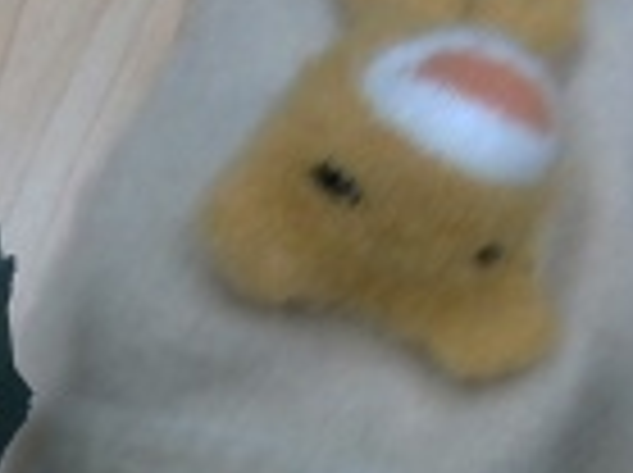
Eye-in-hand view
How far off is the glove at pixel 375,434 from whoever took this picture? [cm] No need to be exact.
10
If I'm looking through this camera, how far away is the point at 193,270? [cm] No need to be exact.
10
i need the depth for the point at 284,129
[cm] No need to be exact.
11
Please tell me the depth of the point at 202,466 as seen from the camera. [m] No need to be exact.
0.10
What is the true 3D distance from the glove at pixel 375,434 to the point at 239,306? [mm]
19
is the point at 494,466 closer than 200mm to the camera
yes
